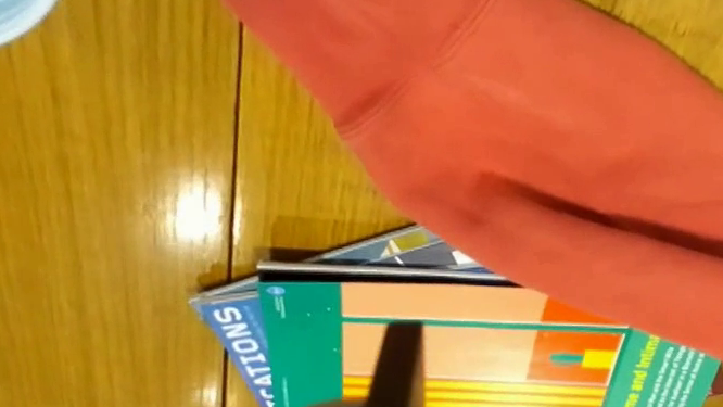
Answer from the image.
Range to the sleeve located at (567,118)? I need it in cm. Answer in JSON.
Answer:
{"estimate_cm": 36.7}
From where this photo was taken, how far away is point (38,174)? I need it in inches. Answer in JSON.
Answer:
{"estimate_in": 16.7}
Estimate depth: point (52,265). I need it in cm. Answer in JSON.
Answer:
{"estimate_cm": 46.3}
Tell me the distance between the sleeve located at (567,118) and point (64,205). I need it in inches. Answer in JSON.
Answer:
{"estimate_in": 10.1}
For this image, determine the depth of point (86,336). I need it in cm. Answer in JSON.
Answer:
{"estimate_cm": 50.0}
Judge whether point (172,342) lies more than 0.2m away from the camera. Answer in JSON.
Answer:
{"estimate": true}
